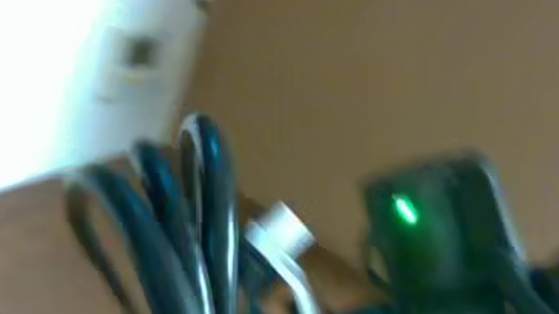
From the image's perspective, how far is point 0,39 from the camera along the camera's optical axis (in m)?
0.61

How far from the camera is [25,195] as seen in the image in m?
0.74

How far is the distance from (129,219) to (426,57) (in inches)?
32.60

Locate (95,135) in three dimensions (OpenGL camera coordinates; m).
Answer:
(-0.331, 0.039, -0.872)

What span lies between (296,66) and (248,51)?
102mm

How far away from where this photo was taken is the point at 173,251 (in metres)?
0.07

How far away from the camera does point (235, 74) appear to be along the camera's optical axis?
3.260ft

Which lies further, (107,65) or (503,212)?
(107,65)

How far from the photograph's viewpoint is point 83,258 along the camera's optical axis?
2.208 ft

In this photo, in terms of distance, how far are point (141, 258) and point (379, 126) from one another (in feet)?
2.79

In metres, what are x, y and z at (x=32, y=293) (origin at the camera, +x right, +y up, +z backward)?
(-0.310, -0.171, -0.582)

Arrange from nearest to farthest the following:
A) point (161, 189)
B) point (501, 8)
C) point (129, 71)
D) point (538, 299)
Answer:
point (161, 189) → point (538, 299) → point (501, 8) → point (129, 71)

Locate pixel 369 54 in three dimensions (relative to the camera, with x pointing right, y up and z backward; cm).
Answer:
(14.8, 17.0, -87.9)

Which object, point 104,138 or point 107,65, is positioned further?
point 104,138

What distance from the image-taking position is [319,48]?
91.2cm

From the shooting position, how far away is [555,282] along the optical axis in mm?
264

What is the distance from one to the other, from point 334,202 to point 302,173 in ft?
0.27

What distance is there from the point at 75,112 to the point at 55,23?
0.538 ft

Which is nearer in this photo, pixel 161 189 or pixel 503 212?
pixel 161 189

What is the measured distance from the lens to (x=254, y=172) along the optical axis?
39.94 inches

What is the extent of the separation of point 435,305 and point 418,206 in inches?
2.18

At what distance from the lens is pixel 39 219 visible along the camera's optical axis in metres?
0.71

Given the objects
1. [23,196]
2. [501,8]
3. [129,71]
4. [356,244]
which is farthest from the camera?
[356,244]
